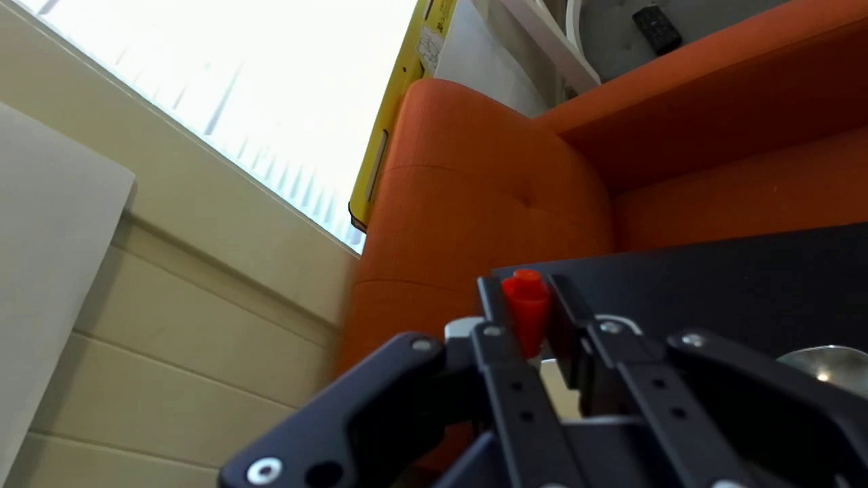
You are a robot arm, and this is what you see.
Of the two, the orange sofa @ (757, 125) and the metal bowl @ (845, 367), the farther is the orange sofa.
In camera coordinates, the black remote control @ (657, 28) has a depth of 108cm.
